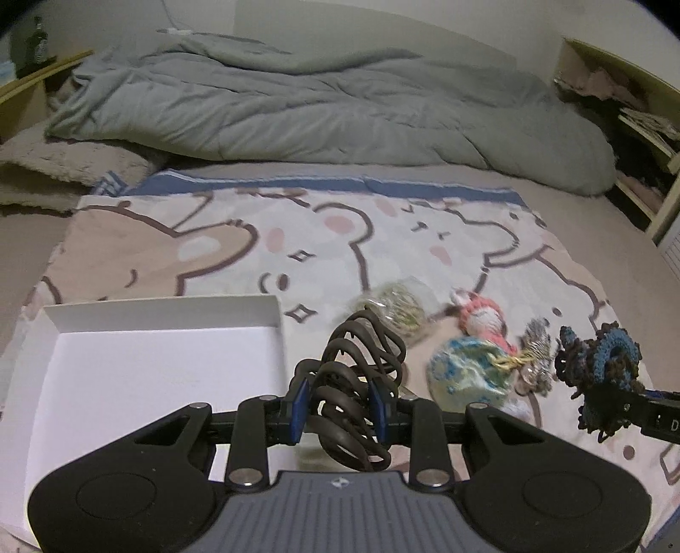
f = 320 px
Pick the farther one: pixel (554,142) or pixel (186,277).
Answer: Pixel (554,142)
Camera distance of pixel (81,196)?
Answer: 45.2 centimetres
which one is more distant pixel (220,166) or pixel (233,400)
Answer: Pixel (220,166)
